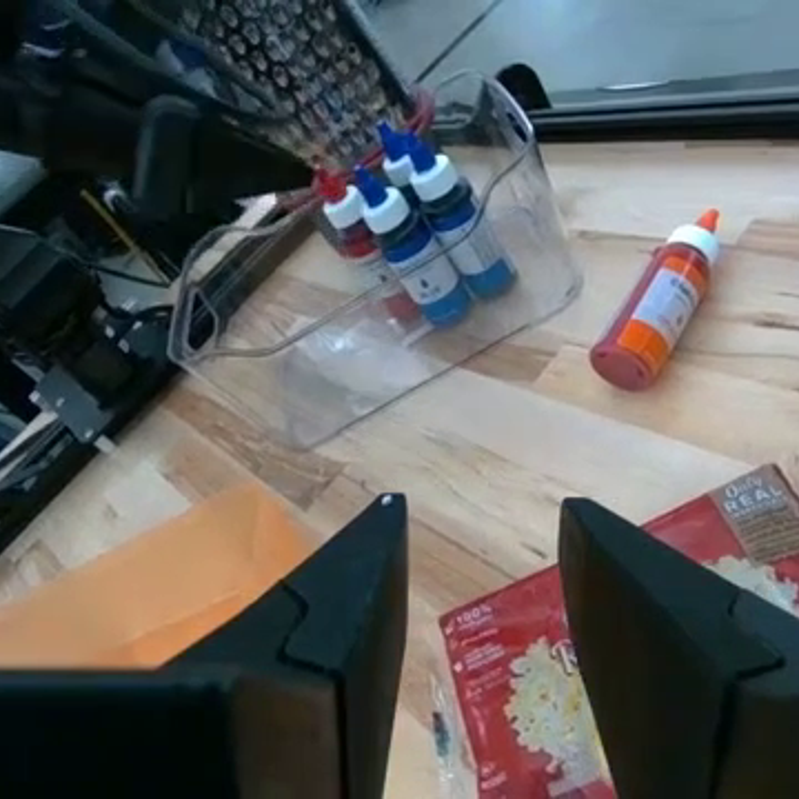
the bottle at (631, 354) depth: 36 centimeters
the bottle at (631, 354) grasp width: 3 centimeters
